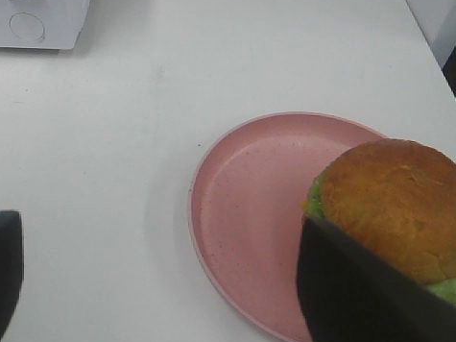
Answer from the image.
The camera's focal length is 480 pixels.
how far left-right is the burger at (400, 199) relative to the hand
Probably 14.1 centimeters to the right.

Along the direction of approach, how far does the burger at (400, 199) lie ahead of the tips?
Estimated 14.6 centimeters.

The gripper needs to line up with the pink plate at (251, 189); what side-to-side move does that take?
About 7.9 centimeters to the right, I think.

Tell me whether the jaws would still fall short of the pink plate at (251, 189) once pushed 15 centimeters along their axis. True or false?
true

